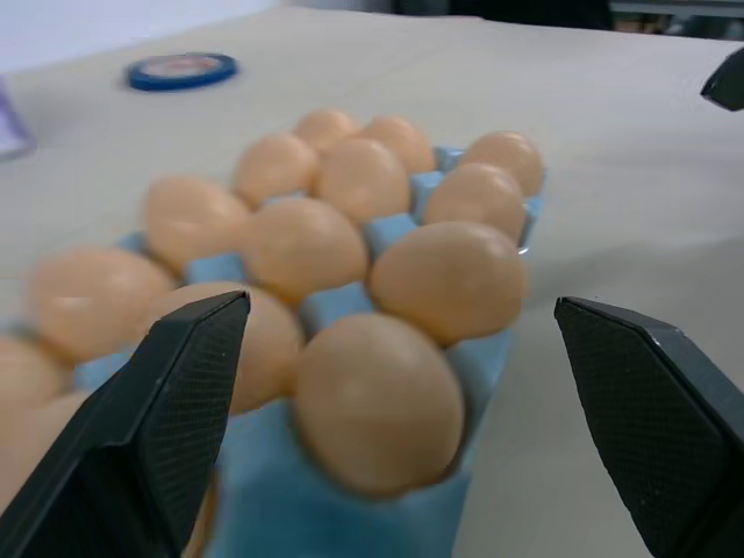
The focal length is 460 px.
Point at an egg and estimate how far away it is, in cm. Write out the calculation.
Location: (378, 401)
Edge pixels: (331, 326), (423, 484)
Span in pixels = sqrt((423 - 331)**2 + (484 - 326)**2) = 183 px
Physical span ~ 4.6 cm
Distance from the camera = focal length * physical span / span in pixels = 460 * 4.6 / 183 = 11.6 cm
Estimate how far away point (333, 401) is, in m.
0.110
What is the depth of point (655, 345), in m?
0.072
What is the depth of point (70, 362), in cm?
13.7
